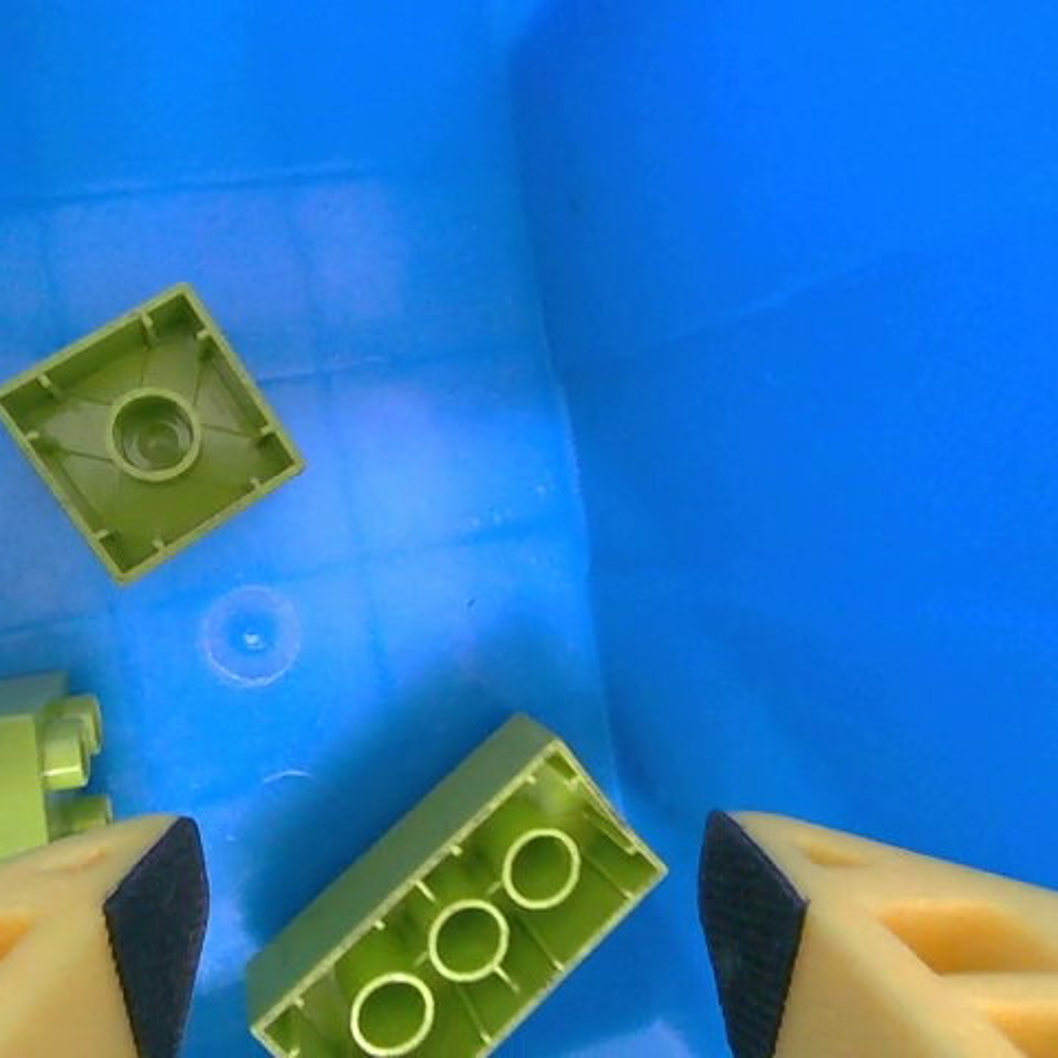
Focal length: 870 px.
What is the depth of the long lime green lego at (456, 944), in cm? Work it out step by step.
Real span: about 3.6 cm
Opposite edges: (371, 852), (524, 1017)
Span in pixels = sqrt((524 - 371)^2 + (1017 - 852)^2) = 225 px
Depth = focal length * real span / span in pixels = 870 * 3.6 / 225 = 13.9 cm
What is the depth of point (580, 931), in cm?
14.2
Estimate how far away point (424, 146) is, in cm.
15.3
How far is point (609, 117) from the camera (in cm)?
13.2
